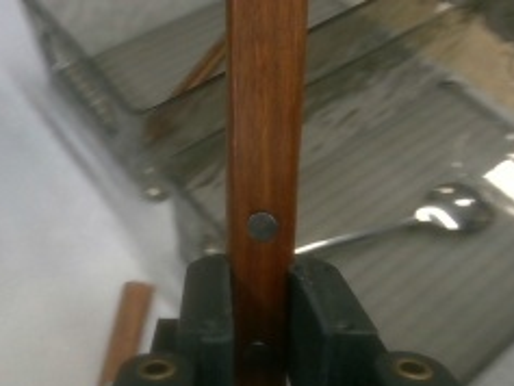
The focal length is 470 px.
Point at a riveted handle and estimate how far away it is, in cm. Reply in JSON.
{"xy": [261, 163], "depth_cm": 8.2}
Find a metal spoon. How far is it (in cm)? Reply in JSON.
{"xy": [454, 207], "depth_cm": 29.8}
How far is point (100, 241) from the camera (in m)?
0.287
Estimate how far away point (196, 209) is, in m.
0.208
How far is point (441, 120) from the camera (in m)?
0.339
